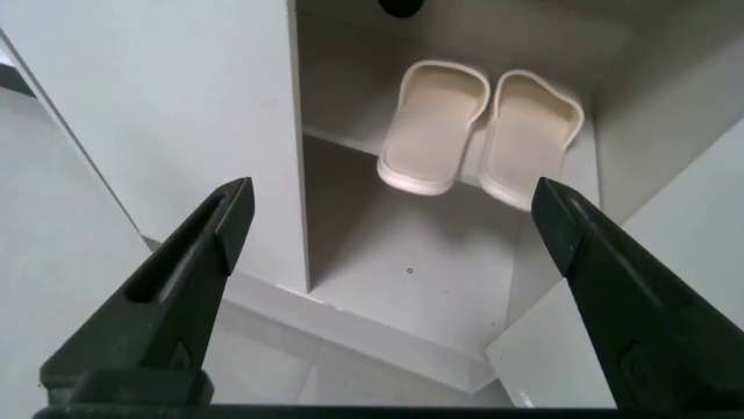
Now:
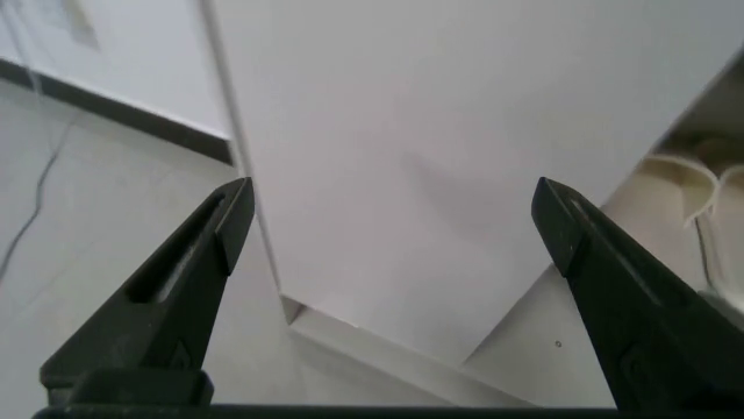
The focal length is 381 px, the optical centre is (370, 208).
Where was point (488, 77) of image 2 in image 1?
out of view
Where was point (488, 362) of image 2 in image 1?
[338, 289]
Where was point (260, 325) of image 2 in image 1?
hidden
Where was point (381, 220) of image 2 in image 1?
[152, 114]
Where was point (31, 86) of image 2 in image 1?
out of view
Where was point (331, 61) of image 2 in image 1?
out of view
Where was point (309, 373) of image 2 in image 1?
hidden
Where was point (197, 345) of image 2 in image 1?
on the gripper
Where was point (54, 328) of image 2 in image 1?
out of view
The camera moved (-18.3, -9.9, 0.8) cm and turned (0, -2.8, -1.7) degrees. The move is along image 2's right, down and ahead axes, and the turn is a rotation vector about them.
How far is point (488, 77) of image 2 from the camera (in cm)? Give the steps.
Match in image 1: out of view, so can't triangulate
Depth by eye ≈ 20.6 cm
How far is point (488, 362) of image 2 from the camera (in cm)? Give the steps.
Match in image 1: (338, 289)
Lens distortion: small
Without the rotation = (338, 289) rotated by (0, 2.8, 1.7) degrees = (354, 288)
Parallax in x = 354 − 488 = -134 px
Pixels from centre = 354 − 370 = -16 px
Depth = (focal length × move right − pixels from centre × move ahead) / parallax = (381 × (-18.3) − (-16) × 0.8) / (-134) = (-6972.3 − (-12.8)) / (-134) = -6959.5 / (-134) = 51.9 cm
